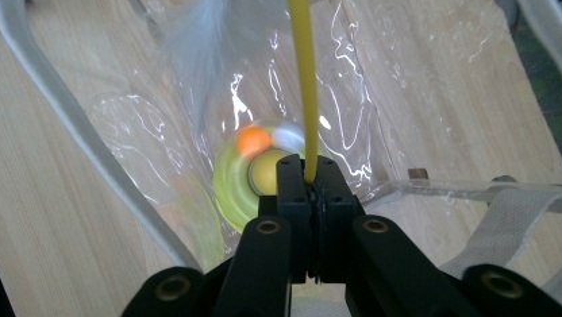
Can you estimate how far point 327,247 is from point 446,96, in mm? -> 317
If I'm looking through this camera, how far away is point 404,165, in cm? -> 32.2
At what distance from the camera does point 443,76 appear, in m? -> 0.330
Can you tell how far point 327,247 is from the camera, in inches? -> 3.2
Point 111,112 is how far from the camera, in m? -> 0.293
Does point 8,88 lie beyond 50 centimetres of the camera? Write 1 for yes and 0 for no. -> 0
